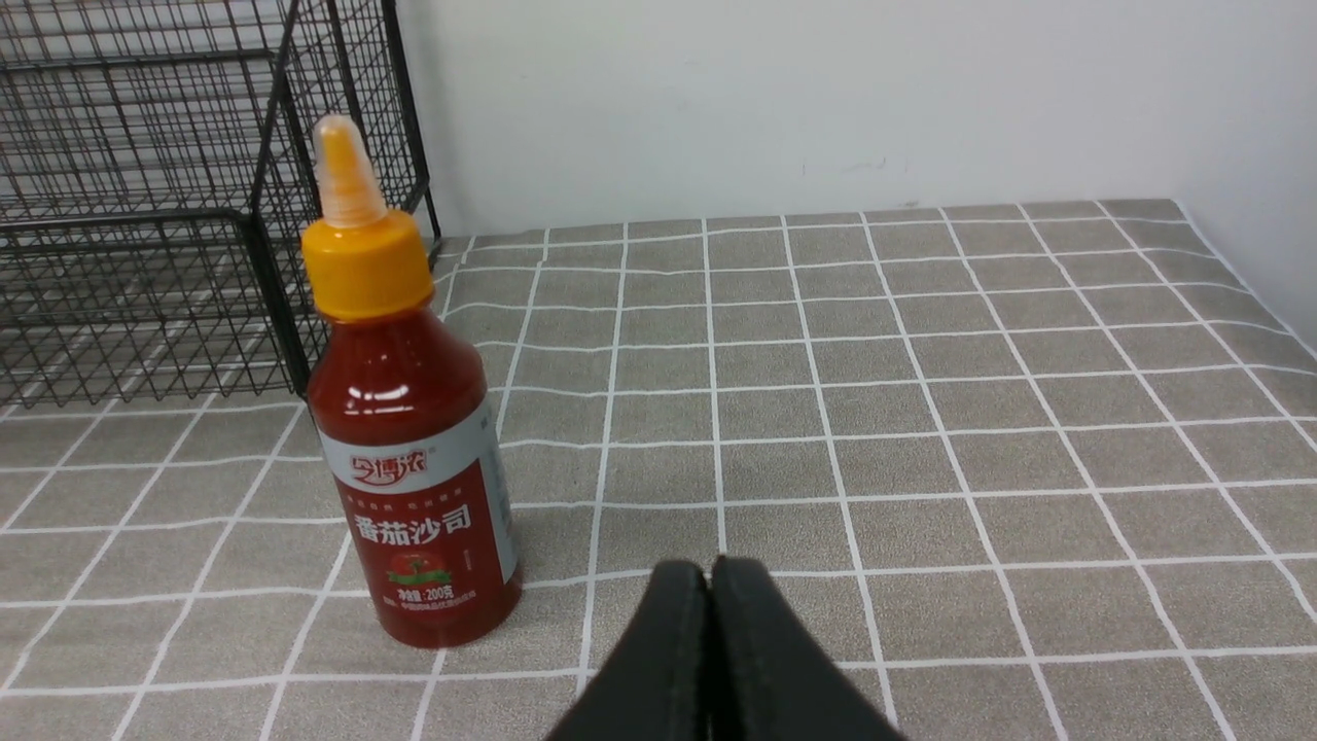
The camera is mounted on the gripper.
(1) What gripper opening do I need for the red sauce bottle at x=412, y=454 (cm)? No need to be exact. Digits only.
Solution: 5
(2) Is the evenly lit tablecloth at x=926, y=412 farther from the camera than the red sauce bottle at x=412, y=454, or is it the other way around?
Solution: evenly lit tablecloth
